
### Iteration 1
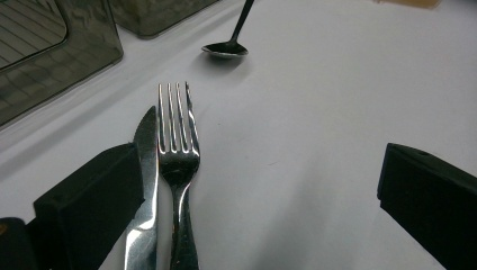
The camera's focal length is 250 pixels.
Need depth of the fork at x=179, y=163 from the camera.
0.136 metres

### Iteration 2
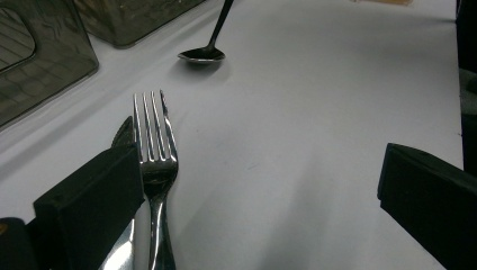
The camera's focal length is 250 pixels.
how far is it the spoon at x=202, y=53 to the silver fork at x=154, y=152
0.094 metres

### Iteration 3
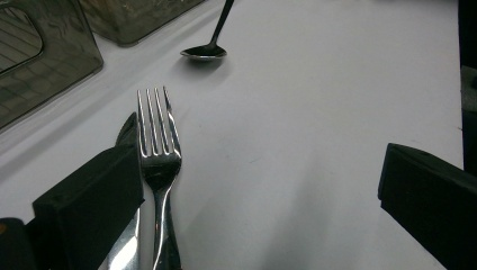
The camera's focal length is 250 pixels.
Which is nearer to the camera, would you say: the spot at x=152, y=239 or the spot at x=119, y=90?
The spot at x=152, y=239

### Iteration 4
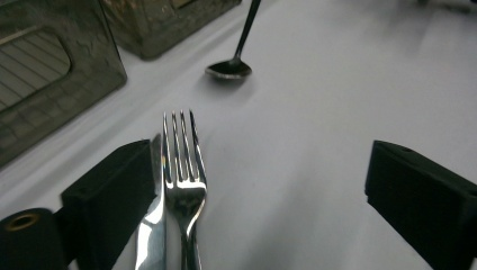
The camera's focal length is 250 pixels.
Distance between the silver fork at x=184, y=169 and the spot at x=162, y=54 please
0.117 metres
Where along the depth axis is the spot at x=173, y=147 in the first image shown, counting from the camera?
0.143 metres

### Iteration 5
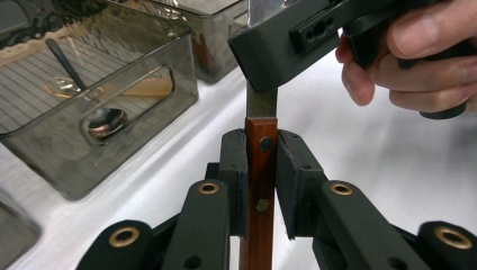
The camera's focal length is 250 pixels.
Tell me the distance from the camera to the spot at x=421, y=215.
0.179 metres
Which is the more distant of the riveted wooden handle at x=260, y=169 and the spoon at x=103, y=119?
The spoon
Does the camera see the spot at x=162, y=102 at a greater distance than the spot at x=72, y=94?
No
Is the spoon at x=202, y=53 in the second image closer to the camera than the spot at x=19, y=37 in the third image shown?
No
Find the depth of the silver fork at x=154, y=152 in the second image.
0.144 metres
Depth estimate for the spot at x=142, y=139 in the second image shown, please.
0.150 metres
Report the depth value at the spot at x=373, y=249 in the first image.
0.122 metres
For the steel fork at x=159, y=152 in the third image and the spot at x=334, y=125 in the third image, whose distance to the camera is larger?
The spot at x=334, y=125 in the third image
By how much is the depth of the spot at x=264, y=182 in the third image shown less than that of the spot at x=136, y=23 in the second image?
0.061 metres
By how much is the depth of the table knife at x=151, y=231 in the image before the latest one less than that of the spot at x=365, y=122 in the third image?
0.056 metres
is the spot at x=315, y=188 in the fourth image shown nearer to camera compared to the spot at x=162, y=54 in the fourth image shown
Yes
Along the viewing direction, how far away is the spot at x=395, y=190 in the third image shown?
0.078 metres
